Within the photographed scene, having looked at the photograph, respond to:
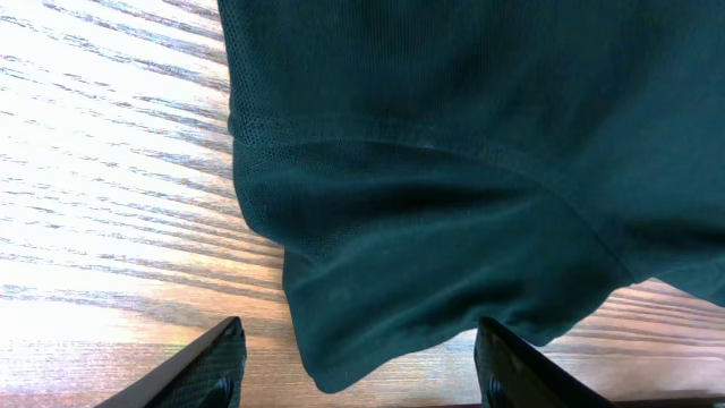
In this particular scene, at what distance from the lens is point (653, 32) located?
4.55 inches

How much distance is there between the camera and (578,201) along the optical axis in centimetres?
16.3

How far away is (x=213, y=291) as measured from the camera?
0.513 feet

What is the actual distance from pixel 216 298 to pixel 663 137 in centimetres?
19.6

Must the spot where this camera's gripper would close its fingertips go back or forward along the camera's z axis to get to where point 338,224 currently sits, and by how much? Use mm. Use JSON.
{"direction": "forward", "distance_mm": 40}

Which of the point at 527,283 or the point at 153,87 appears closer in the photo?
the point at 153,87

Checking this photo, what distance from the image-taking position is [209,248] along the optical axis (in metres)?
0.14

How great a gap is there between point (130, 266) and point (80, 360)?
0.224ft

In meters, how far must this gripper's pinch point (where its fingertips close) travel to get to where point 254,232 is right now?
0.06

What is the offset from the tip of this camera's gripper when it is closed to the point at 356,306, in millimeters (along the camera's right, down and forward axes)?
(-2, 12, 73)

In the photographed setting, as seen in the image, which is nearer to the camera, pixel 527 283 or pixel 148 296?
pixel 148 296

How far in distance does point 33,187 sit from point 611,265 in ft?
0.83

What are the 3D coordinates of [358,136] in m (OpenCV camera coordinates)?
(-0.002, -0.022, 0.118)

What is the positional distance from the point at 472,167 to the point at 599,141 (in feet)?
0.17

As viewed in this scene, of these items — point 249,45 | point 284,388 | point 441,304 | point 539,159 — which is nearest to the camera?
point 249,45

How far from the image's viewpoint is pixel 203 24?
95mm

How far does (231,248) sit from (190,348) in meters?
0.07

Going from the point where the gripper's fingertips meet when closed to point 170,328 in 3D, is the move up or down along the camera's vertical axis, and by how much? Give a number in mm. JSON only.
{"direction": "down", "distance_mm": 22}

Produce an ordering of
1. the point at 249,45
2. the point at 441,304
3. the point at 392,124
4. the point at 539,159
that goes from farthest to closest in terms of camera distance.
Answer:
the point at 441,304 → the point at 539,159 → the point at 392,124 → the point at 249,45

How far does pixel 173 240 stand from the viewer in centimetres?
13.6

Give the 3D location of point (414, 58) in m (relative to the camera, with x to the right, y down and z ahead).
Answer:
(0.015, -0.043, 0.108)

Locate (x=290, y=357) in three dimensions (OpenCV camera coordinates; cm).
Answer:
(-4.0, 8.3, 20.1)

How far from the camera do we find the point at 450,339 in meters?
0.22

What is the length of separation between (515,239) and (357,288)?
0.251 feet

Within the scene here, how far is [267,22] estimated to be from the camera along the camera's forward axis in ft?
0.31

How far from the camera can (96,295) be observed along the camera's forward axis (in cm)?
14.5

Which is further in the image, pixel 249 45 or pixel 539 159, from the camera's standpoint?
pixel 539 159
